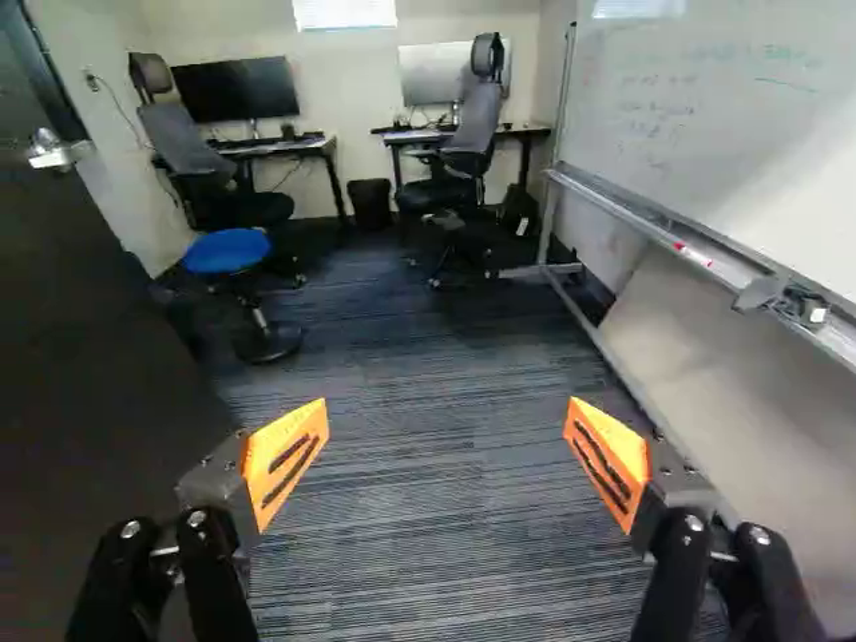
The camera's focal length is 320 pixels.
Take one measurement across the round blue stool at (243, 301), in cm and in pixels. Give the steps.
Real span ≈ 59.4 cm
Opposite edges: (217, 232), (266, 362)
Span in the image = √((266 − 217)² + (362 − 232)²) = 139 px
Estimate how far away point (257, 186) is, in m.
2.85
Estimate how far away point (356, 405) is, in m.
1.30
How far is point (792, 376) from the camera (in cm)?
72.8
